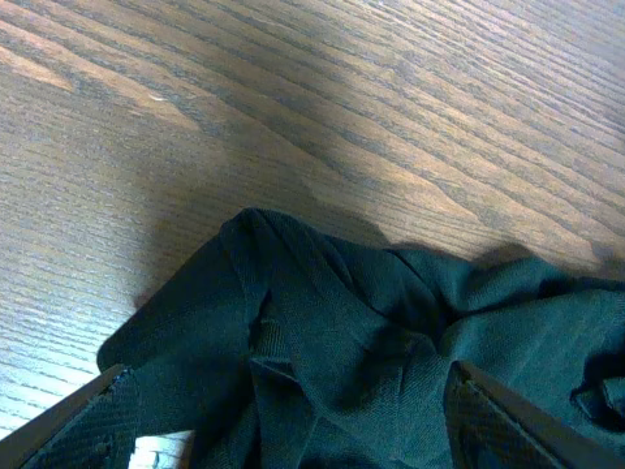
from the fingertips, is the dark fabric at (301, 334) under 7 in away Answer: Yes
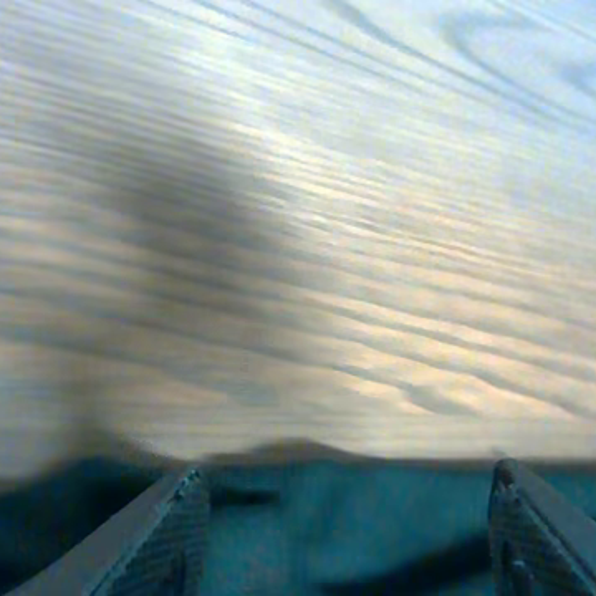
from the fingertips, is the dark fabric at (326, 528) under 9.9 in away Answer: Yes
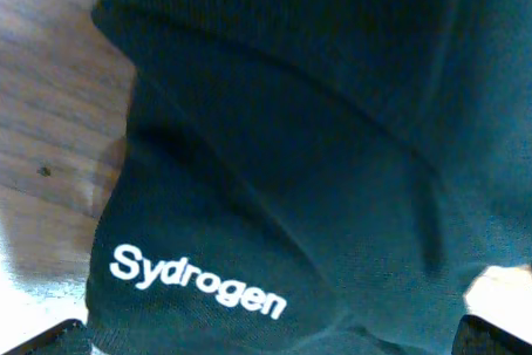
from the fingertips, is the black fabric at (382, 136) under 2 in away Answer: No
